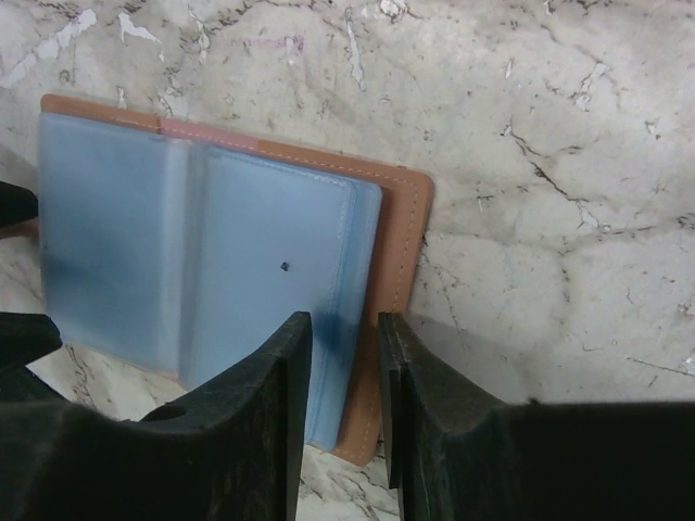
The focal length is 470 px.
> Need the closer of the spot at pixel (530, 227) and the spot at pixel (280, 85) to the camera. Reply in plain English.
Between the spot at pixel (530, 227) and the spot at pixel (280, 85), the lens is nearest to the spot at pixel (530, 227).
> Give the depth of the spot at pixel (517, 297) relative to the camera. (in cm) Reply in plain English.
From where the picture was taken, the spot at pixel (517, 297) is about 13.7 cm away.
> What is the Euclidean distance between the spot at pixel (694, 266) and the spot at pixel (280, 85)? (in cm) Reply in plain English.
The spot at pixel (694, 266) and the spot at pixel (280, 85) are 13.1 cm apart.
> Give me the range from the camera to the spot at pixel (387, 389). (in cm) Reply in plain English.
The spot at pixel (387, 389) has a depth from the camera of 12.3 cm.
> Estimate the distance from the camera to the spot at pixel (694, 266). (in cm) Reply in plain English.
Relative to the camera, the spot at pixel (694, 266) sits at a depth of 11.7 cm.
> What's the distance to the spot at pixel (379, 485) from the camera position? (in cm) Reply in plain English.
From the lens, the spot at pixel (379, 485) is about 17.2 cm away.
> How far is the spot at pixel (91, 199) from where the picture was taken? (in cm) Reply in plain English.
The spot at pixel (91, 199) lies at roughly 18.5 cm from the camera.
